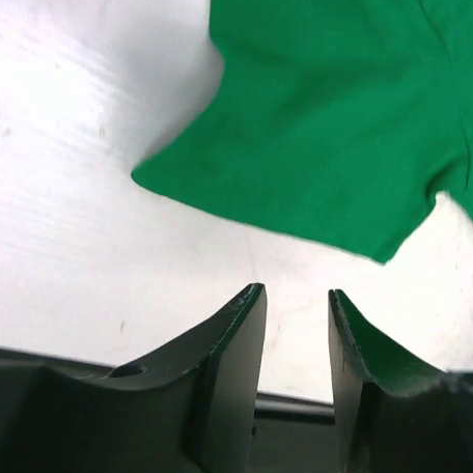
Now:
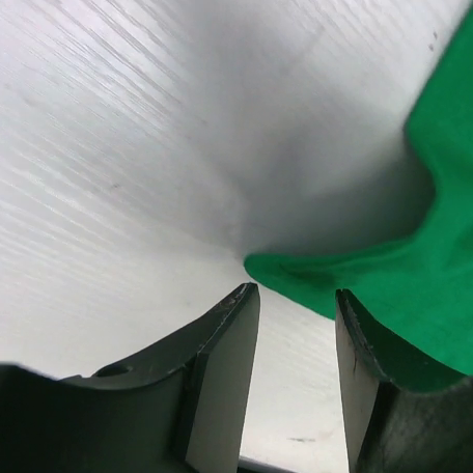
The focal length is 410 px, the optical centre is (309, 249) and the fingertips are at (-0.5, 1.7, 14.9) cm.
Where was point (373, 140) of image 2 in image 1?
[190, 52]
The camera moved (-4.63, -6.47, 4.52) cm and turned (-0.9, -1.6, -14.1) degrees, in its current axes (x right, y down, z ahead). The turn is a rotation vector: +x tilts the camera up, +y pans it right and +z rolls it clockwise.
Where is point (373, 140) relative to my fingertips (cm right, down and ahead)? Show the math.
Same point in image 1: (190, 52)
Lens distortion: small
Corrected for the turn = (190, 52) rotated by (0.9, 1.6, 14.1) degrees = (254, 23)
Parallax in x = 254 − 373 = -119 px
Pixels from centre = 254 − 309 = -55 px
Depth = (focal length × move right − pixels from centre × move ahead) ÷ parallax = (410 × (-4.63) − (-55) × 4.52) ÷ (-119) = (-1898.3 − (-248.6)) ÷ (-119) = -1649.7 ÷ (-119) = 13.9 cm
Right of the camera = (x − centre x) × depth ÷ focal length = (373 − 309) × 13.9 ÷ 410 = 2.2 cm
Down from the camera = (y − centre y) × depth ÷ focal length = (140 − 249) × 13.9 ÷ 410 = -3.7 cm
Offset = (right, down, depth) − fingertips = (2.2, -3.7, 13.9) − (-0.5, 1.7, 14.9) = (2.7, -5.4, -1.0) cm
Would the fingertips close on that exact spot? no
